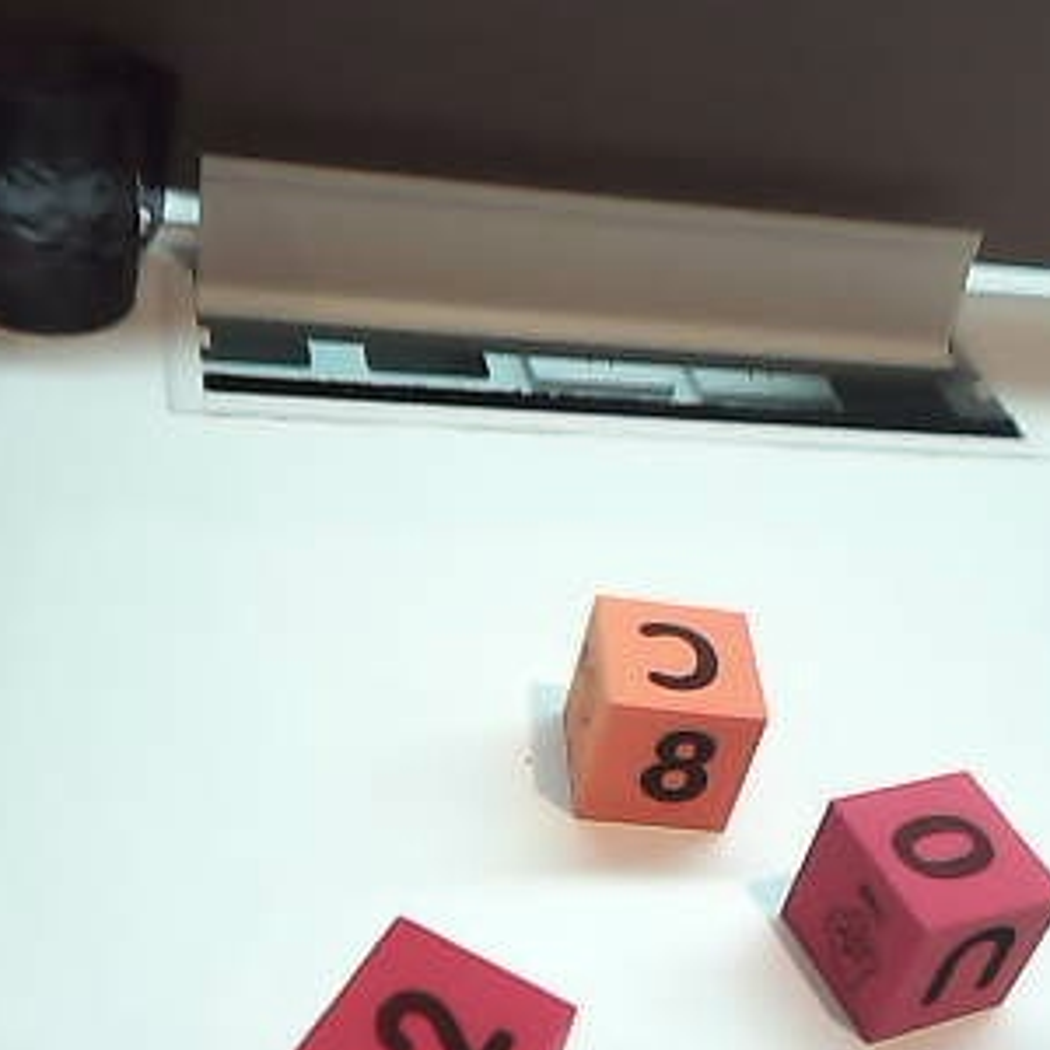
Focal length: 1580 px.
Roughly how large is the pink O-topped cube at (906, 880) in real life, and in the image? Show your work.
Actual size ≈ 7.7 cm
Edges: (850, 798), (992, 1007)
Apparent size = √((992 − 850)² + (1007 − 798)²) = 253 px
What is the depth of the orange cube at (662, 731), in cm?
49.5
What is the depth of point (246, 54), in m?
0.661
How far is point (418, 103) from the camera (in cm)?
69.0
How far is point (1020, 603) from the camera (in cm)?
63.8
